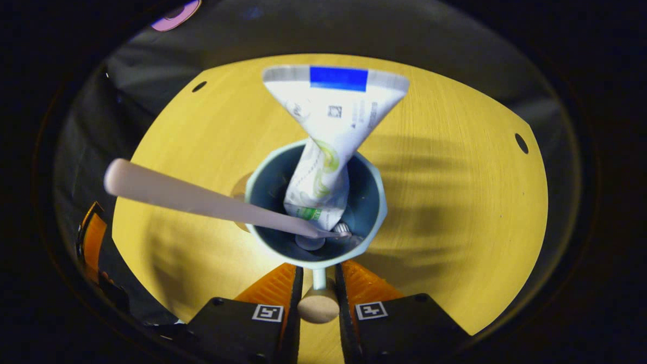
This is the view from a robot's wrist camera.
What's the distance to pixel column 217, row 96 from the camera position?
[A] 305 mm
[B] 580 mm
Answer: A
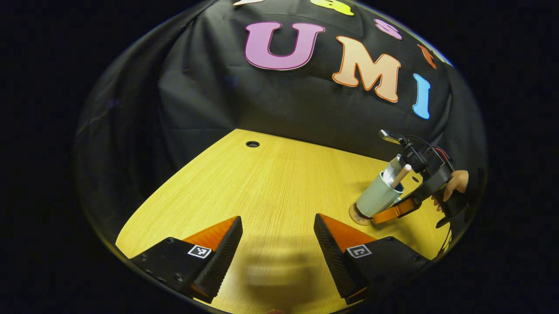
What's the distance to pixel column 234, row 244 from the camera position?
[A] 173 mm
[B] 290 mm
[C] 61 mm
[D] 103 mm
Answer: D
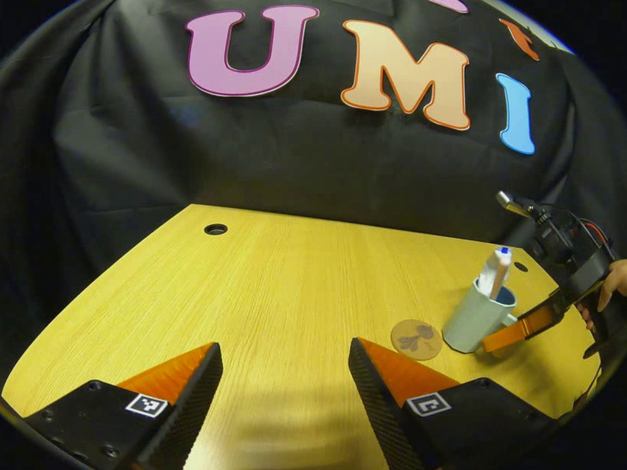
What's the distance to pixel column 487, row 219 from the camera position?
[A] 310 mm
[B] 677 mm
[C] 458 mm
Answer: B
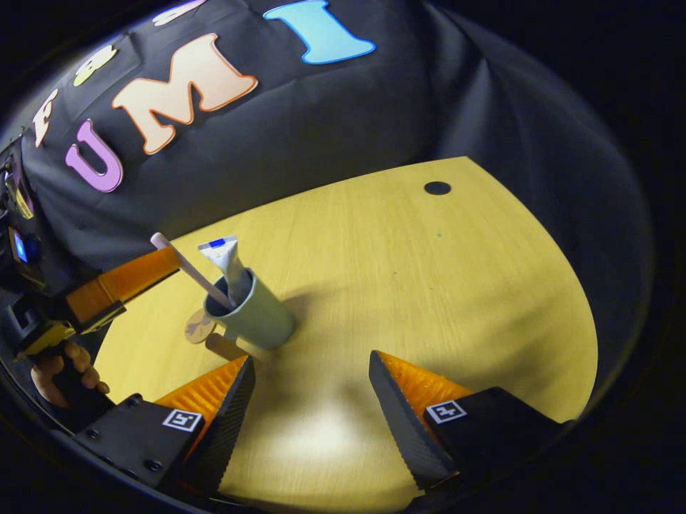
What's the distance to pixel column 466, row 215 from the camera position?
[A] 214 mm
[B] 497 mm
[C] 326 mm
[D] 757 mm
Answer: C
